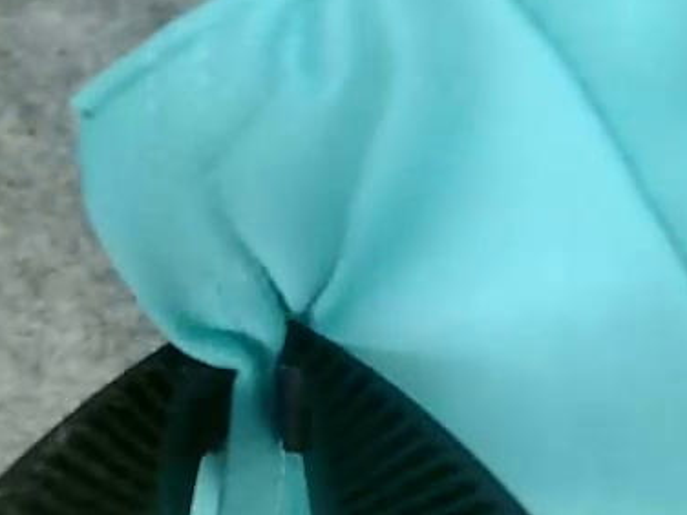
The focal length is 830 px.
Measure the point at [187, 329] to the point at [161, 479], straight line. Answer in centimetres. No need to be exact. approx. 2 centimetres
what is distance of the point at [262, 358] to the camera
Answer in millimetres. approx. 117 millimetres
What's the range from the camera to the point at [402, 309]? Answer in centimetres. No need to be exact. approx. 11 centimetres
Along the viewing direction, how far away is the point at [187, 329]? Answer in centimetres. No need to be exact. approx. 11 centimetres
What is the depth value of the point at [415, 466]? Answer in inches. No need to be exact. approx. 4 inches
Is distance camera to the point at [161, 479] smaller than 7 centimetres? no
